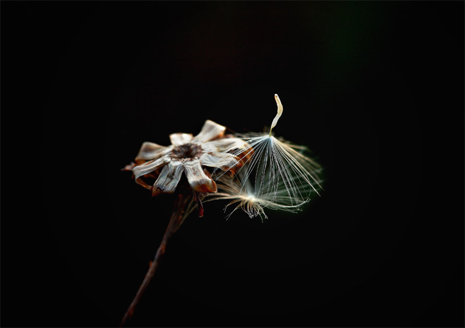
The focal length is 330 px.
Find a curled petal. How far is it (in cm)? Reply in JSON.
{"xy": [224, 144], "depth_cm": 3.8}
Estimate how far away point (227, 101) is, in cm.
5.3
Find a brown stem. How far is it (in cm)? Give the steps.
Pixel: (159, 253)
Opposite edges: (121, 326), (186, 195)
Size in the image = √((186 − 121)² + (326 − 195)²) = 146 px
True size ≈ 1.7 cm
Distance = focal length × true size ÷ size in the image = 330 × 1.7 ÷ 146 = 3.8 cm
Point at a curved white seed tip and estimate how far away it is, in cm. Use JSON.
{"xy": [278, 114], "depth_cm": 3.3}
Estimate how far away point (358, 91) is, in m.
0.052
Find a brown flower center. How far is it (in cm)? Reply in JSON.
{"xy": [186, 152], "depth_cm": 3.9}
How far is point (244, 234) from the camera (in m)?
0.049
